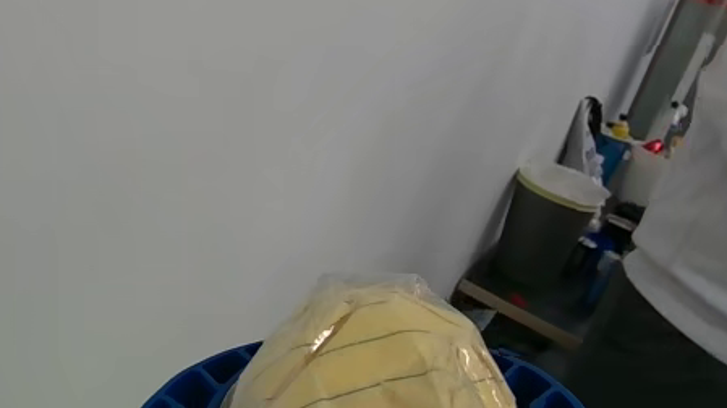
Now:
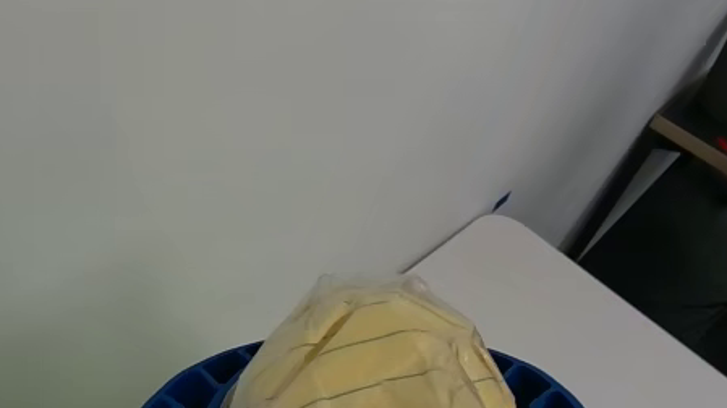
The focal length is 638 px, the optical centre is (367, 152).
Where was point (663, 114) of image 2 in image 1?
[467, 278]
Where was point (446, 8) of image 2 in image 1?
[277, 232]
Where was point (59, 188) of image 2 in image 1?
[26, 386]
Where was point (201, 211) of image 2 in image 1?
[109, 396]
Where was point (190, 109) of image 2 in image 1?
[111, 322]
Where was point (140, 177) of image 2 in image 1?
[74, 373]
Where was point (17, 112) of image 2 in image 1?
[14, 337]
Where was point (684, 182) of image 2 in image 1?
[505, 334]
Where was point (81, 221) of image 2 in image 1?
out of view
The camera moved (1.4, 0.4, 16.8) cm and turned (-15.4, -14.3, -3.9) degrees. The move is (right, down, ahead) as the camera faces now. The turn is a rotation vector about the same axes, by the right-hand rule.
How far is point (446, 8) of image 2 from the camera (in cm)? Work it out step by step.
Same point in image 1: (277, 232)
Lens distortion: small
Corrected for the turn = (277, 232) rotated by (15.4, 14.3, 3.9) degrees = (439, 58)
Disparity in y = 58 - 8 = 50 px
Pixels from centre = 58 - 152 = -94 px
Depth = (focal length × move down - pixels from centre × move ahead) / disparity = (638 × 0.4 - (-94) × 16.8) / 50 = (255.2 - (-1579.2)) / 50 = 1834.4 / 50 = 36.7 cm
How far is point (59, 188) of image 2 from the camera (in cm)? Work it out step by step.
Same point in image 1: (26, 386)
Lens distortion: small
Corrected for the turn = (26, 386) rotated by (15.4, 14.3, 3.9) degrees = (215, 177)
Disparity in x = 215 - 59 = 156 px
Pixels from centre = 215 - 367 = -152 px
Depth = (focal length × move right - pixels from centre × move ahead) / disparity = (638 × 1.4 - (-152) × 16.8) / 156 = (893.2 - (-2553.6)) / 156 = 3446.8 / 156 = 22.1 cm
